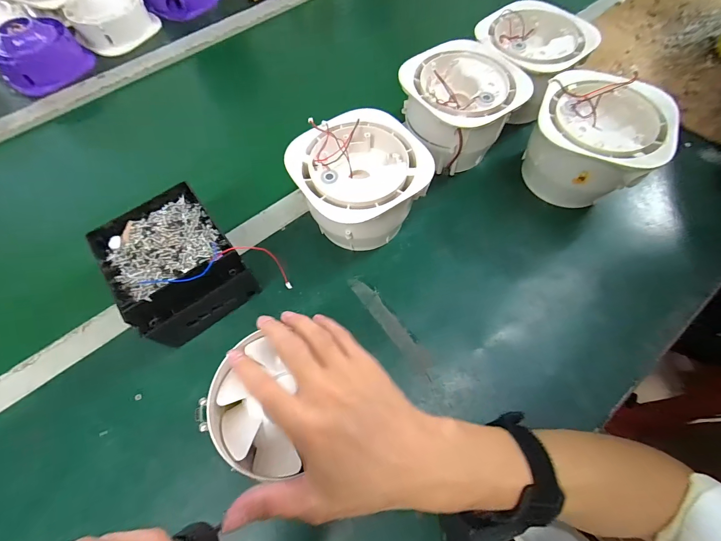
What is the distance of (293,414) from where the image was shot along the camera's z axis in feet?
0.692

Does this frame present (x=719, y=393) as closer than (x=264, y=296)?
No

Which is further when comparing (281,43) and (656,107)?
(281,43)

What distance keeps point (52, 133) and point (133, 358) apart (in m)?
0.528

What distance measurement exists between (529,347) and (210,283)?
0.349 meters

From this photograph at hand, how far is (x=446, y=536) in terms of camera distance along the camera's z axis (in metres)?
0.248

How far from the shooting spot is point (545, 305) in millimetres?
381

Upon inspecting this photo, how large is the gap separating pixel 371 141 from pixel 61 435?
0.452 meters

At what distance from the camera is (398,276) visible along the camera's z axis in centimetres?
40.7

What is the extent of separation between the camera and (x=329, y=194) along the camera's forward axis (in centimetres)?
34.8

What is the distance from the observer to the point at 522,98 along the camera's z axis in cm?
40.0

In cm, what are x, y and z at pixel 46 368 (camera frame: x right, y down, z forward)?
(-34.2, 10.7, 36.6)

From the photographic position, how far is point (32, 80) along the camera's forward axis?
56.2 centimetres

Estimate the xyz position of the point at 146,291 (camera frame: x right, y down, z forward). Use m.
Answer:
(-0.219, 0.021, 0.343)

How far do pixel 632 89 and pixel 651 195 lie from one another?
5.53 inches

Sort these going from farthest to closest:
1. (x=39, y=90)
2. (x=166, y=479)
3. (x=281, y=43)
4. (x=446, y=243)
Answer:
1. (x=281, y=43)
2. (x=39, y=90)
3. (x=446, y=243)
4. (x=166, y=479)

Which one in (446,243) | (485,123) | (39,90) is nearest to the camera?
(485,123)

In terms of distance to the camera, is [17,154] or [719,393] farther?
[719,393]

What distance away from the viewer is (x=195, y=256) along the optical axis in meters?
0.351

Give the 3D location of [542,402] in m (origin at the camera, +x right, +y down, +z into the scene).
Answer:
(0.185, 0.134, 0.341)

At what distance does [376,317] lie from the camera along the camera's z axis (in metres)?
0.381

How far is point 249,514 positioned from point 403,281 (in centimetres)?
27.0

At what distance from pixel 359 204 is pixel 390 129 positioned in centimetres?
10.9
